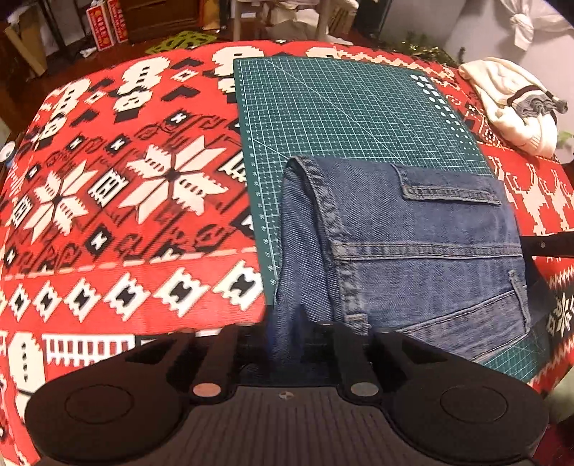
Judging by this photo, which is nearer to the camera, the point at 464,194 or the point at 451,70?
the point at 464,194

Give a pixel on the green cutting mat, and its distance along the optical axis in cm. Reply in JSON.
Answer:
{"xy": [344, 111], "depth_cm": 24.5}

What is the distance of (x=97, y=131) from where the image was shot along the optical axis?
0.21 metres

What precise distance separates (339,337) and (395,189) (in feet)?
0.43

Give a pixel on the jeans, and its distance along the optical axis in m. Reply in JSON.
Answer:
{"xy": [412, 258], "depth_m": 0.161}

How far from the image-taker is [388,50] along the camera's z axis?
1099 millimetres

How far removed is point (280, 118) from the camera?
231 mm

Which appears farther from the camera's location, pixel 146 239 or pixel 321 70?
pixel 321 70

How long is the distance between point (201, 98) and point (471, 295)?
0.30 meters

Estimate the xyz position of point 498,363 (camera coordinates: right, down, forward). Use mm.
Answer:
(185, 98, 163)

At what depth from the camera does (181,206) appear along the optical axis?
19.1 centimetres

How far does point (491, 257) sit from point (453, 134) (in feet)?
0.57

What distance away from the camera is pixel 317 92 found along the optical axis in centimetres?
25.3

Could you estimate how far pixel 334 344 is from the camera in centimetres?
8.3

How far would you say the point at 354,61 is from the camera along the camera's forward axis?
291 mm

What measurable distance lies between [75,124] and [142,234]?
201mm

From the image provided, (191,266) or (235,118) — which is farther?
(235,118)

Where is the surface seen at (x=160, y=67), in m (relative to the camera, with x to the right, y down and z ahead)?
(-0.163, -0.238, 0.258)

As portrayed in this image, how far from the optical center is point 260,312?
17.0cm
